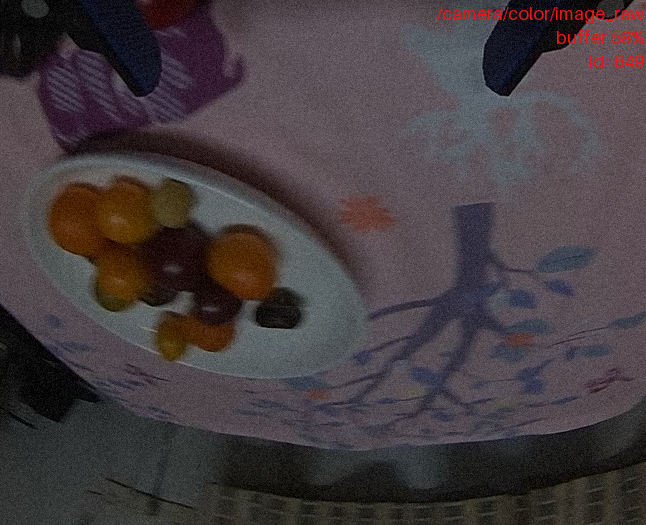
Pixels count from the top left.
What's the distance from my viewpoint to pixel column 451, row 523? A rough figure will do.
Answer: Somewhere near 741 mm.
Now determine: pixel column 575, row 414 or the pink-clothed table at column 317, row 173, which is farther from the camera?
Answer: pixel column 575, row 414
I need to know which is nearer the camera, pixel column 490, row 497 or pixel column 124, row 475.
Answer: Should be pixel column 490, row 497.
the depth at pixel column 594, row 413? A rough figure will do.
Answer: Maybe 470 mm.
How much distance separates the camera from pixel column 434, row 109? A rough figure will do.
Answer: Looks like 166 mm.
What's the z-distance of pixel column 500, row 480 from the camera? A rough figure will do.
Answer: Maybe 859 mm.
